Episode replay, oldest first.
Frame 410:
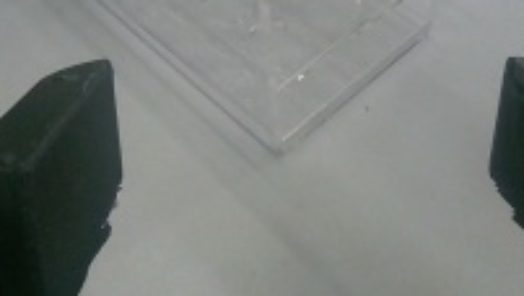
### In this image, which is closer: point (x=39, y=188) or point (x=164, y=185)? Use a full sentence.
Comparing point (x=39, y=188) with point (x=164, y=185), the nearer to the camera is point (x=39, y=188).

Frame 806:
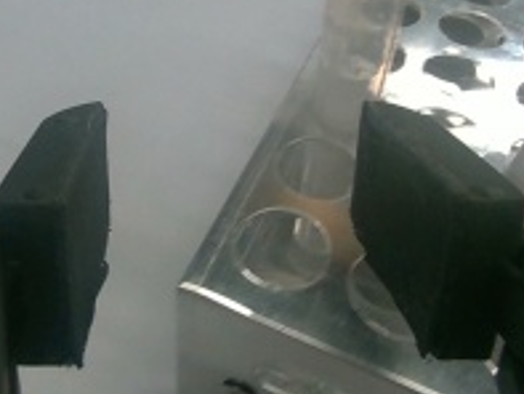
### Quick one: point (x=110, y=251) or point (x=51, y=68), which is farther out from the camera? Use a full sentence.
Of point (x=51, y=68) and point (x=110, y=251), the more distant from the viewpoint is point (x=51, y=68).

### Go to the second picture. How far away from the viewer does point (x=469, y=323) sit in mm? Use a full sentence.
In camera coordinates, point (x=469, y=323) has a depth of 82 mm.

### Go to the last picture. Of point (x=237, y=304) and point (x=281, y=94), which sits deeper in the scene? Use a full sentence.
Between point (x=281, y=94) and point (x=237, y=304), the one that lies farther from the camera is point (x=281, y=94).

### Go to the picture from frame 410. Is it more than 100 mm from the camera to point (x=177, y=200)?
yes

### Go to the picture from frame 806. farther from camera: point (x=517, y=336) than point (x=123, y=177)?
no

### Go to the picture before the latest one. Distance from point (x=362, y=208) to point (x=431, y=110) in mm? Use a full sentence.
Measured in 3D, the distance from point (x=431, y=110) to point (x=362, y=208) is 46 mm.

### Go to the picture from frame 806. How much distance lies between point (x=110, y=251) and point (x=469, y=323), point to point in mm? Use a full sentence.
A string stretched from point (x=110, y=251) to point (x=469, y=323) would measure 138 mm.

